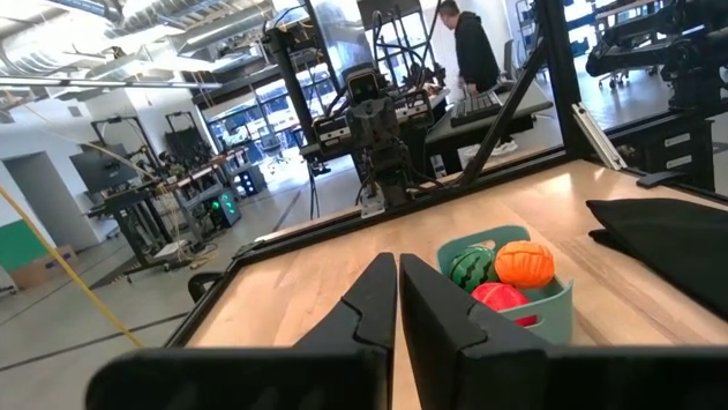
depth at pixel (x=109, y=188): 3.66 m
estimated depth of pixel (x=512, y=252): 0.34 m
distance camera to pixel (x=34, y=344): 3.08 m
